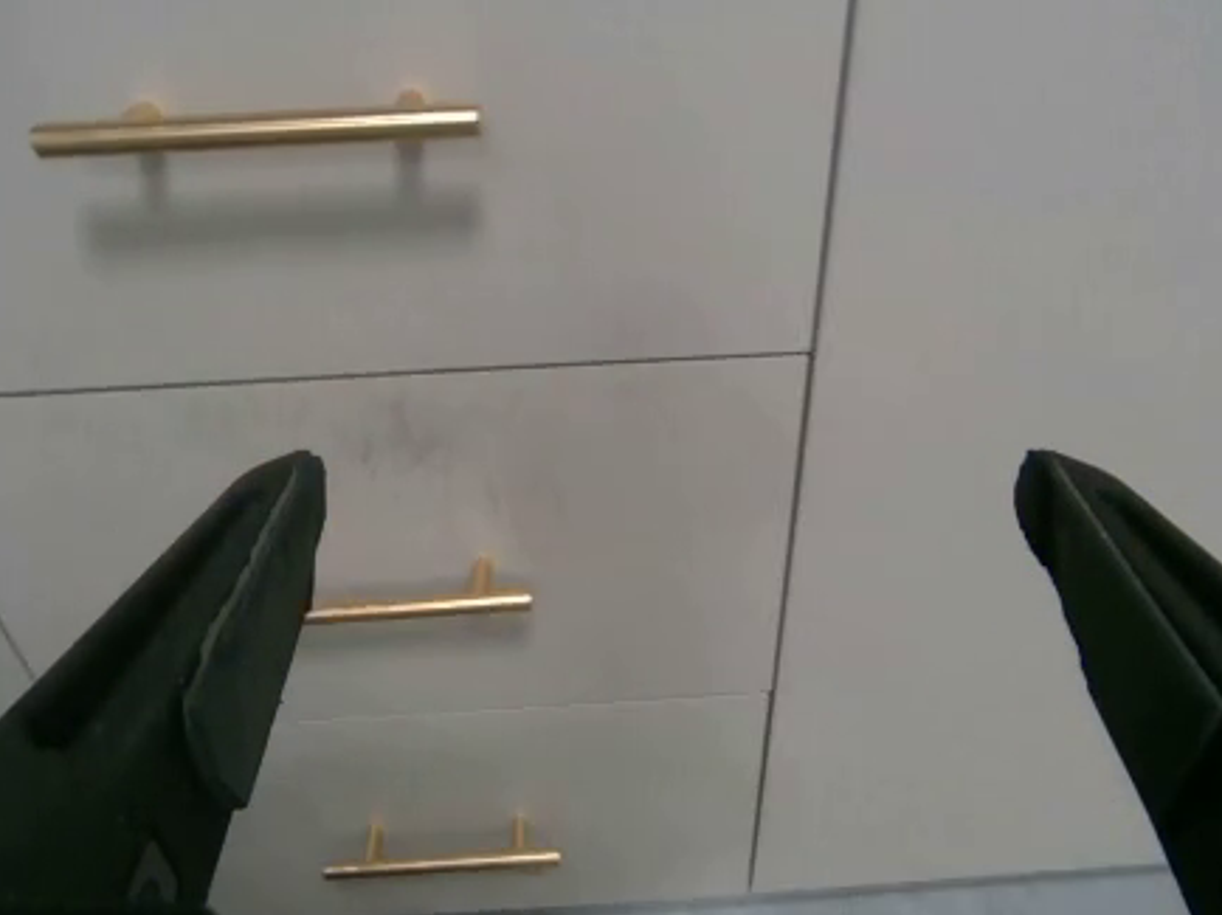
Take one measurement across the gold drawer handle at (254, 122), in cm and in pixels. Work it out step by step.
Actual size ≈ 15.2 cm
Edge pixels: (31, 133), (478, 111)
Size in pixels = √((478 − 31)² + (133 − 111)²) = 448 px
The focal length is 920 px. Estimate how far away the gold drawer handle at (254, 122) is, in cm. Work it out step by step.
Depth = focal length × actual size / size in pixels = 920 × 15.2 / 448 = 31.2 cm
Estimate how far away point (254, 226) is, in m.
0.362
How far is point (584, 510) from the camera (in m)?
0.474
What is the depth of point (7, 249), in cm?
35.8
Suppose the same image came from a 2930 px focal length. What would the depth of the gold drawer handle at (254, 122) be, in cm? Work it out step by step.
Depth = focal length × actual size / size in pixels = 2930 × 15.2 / 448 = 99.4 cm
